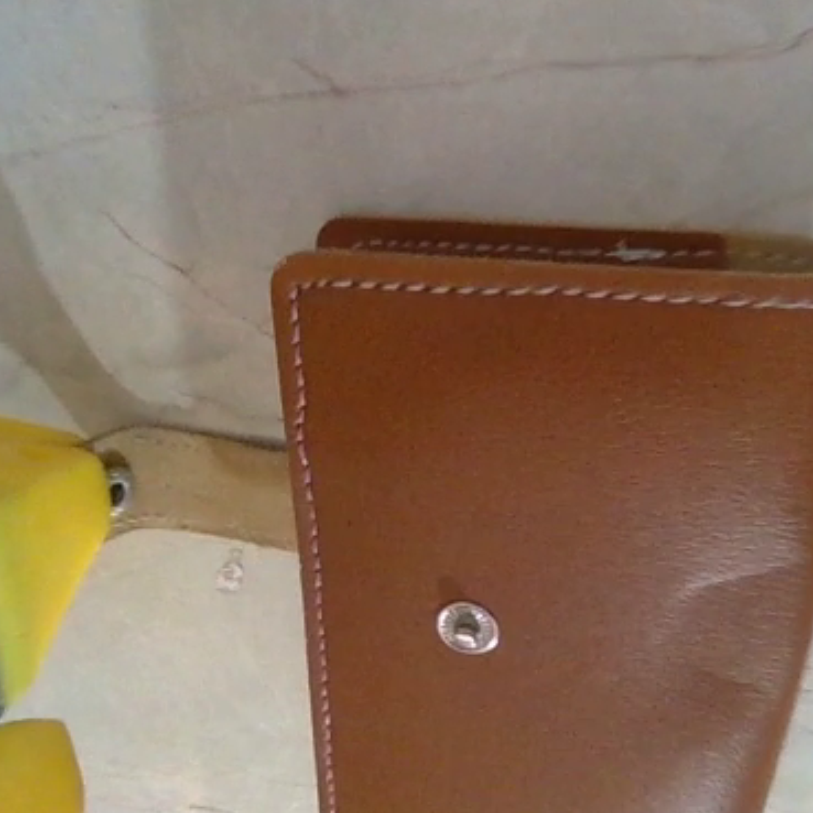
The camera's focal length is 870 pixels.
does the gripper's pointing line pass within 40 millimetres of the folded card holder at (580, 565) Yes
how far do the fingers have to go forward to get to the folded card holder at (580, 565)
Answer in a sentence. The gripper's remaining advance to be level with the folded card holder at (580, 565) is 28 millimetres.
